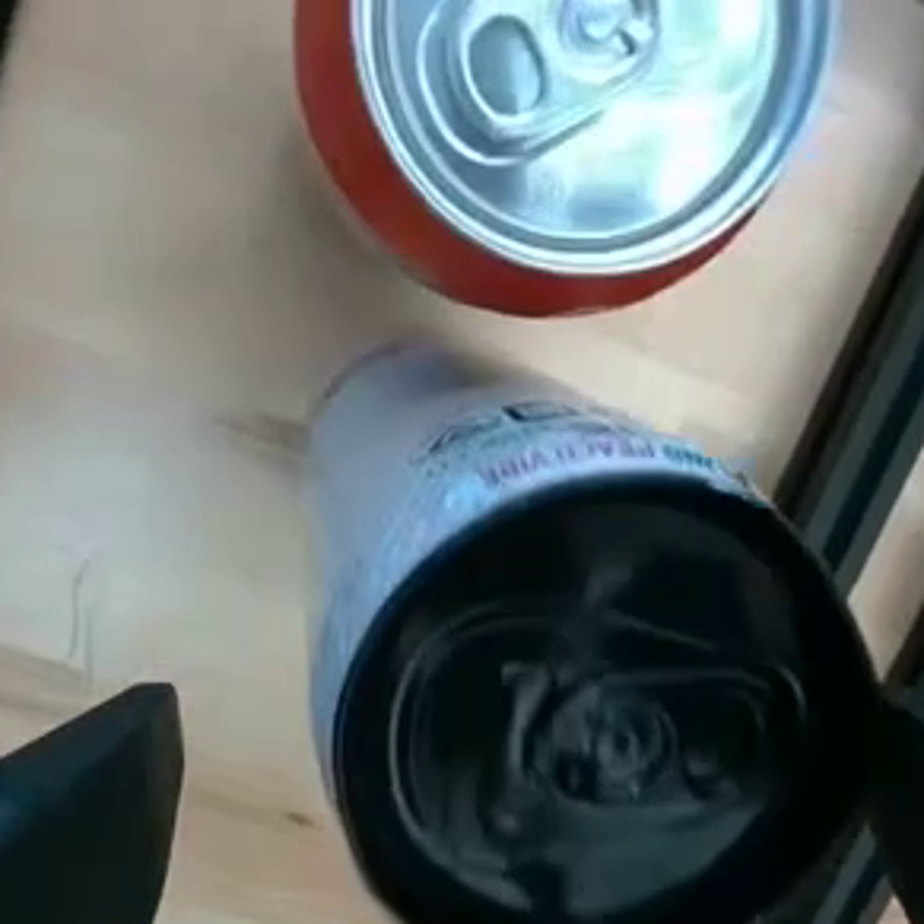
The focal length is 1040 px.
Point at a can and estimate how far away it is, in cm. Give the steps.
Pixel: (554, 138)
Edge pixels: (322, 158), (785, 158)
Apparent span = 785 - 322 = 463 px
Actual span: about 5.5 cm
Distance = focal length * actual span / apparent span = 1040 * 5.5 / 463 = 12.4 cm
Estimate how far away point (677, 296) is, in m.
0.24
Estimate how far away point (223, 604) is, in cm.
25.2
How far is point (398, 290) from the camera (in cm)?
23.6
